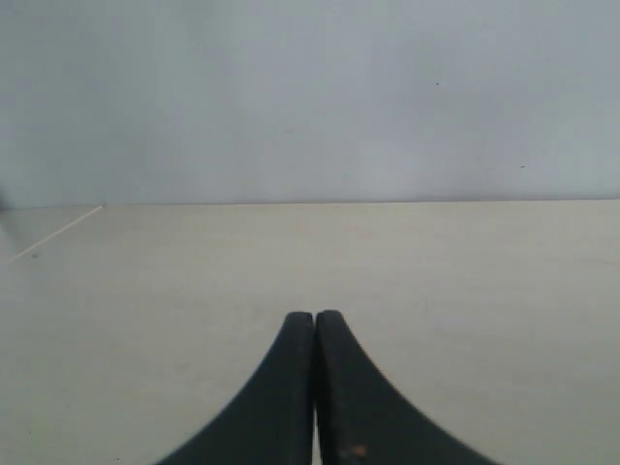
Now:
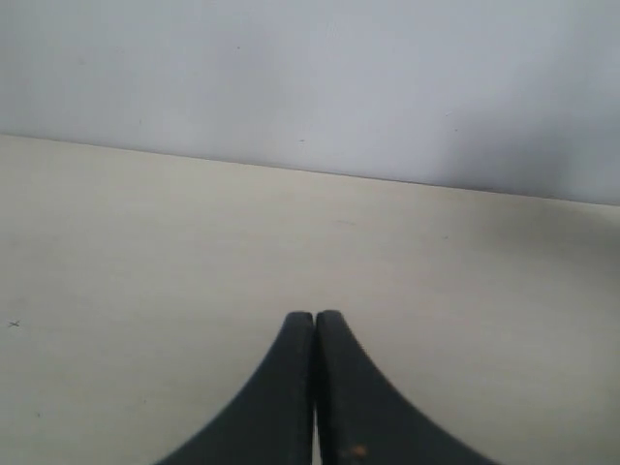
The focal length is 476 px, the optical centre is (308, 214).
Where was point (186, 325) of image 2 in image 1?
[428, 399]
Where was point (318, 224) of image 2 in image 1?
[559, 266]
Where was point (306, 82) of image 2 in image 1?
[518, 103]
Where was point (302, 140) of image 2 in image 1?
[520, 166]
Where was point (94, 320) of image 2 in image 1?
hidden
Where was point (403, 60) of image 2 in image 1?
out of view
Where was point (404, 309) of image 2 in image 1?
out of view
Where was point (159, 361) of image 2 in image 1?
hidden
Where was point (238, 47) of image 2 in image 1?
[436, 83]
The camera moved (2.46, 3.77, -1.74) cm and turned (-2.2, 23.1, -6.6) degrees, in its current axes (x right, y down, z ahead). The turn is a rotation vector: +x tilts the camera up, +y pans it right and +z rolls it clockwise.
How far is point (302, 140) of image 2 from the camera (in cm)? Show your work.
Match in image 1: (520, 166)
Lens distortion: small
Without the rotation = (520, 166) rotated by (2.2, -23.1, 6.6) degrees = (321, 164)
Parallax in y = 164 - 140 = 24 px
Pixels from centre = 164 - 214 = -50 px
Depth = (focal length * move down - pixels from centre * move ahead) / parallax = (476 * 3.77 - (-50) * (-1.74)) / 24 = (1794.52 - 87) / 24 = 1707.52 / 24 = 71.1 cm
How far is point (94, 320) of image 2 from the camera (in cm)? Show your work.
Match in image 1: hidden, so can't triangulate
Depth: about 40.7 cm
